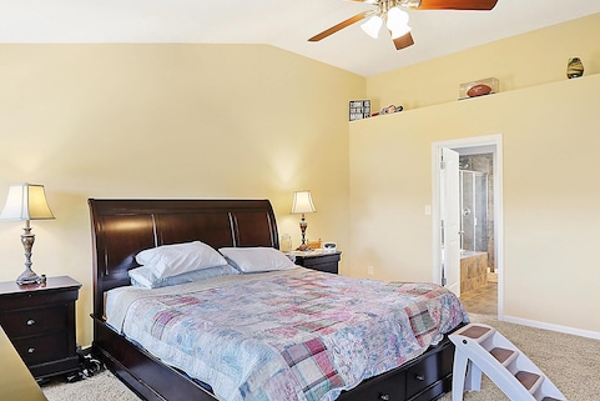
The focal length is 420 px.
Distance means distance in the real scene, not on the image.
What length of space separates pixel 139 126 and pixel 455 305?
10.5 ft

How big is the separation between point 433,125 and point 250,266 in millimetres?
3175

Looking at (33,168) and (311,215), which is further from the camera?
(311,215)

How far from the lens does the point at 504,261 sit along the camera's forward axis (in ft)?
16.3

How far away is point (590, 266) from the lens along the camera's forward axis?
14.5ft

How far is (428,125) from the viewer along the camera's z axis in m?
5.58

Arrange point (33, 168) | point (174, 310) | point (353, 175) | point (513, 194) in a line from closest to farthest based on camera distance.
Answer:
1. point (174, 310)
2. point (33, 168)
3. point (513, 194)
4. point (353, 175)

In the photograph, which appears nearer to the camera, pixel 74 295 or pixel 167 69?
pixel 74 295

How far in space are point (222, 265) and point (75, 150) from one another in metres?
1.68

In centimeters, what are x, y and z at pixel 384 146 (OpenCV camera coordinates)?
(118, -75, 598)

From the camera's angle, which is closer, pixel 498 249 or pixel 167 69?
pixel 167 69

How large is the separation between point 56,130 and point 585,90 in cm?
508

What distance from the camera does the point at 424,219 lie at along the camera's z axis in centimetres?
562

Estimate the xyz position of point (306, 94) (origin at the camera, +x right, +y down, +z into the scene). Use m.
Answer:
(0.07, -1.41, 5.57)

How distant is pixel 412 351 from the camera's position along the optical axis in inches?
102

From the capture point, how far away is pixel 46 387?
9.54 ft

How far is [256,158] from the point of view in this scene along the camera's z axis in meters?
4.98

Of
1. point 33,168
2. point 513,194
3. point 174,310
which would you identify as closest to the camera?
point 174,310

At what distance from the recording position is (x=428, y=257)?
557 centimetres

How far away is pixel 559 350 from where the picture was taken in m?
3.98

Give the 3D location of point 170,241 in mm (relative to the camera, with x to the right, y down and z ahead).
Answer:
(-1254, 397, 3901)

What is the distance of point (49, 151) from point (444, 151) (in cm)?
458

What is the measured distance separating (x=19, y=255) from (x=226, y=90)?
8.72 ft
